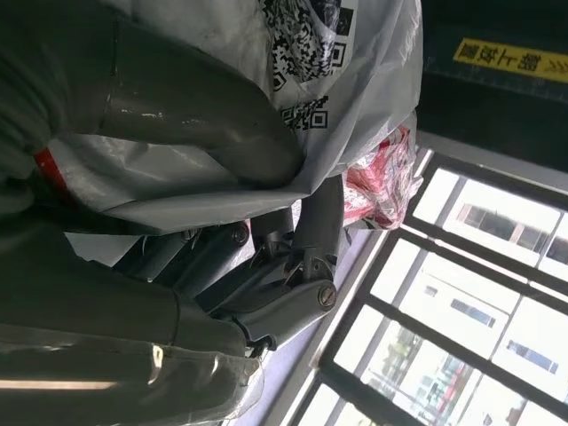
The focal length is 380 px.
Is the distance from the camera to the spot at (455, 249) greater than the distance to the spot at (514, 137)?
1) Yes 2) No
1) Yes
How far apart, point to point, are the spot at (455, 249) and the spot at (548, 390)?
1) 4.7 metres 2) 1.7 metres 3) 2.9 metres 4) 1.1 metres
4) 1.1 metres
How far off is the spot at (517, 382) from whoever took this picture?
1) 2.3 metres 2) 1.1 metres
1) 2.3 metres
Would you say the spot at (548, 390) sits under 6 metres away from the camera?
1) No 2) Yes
2) Yes
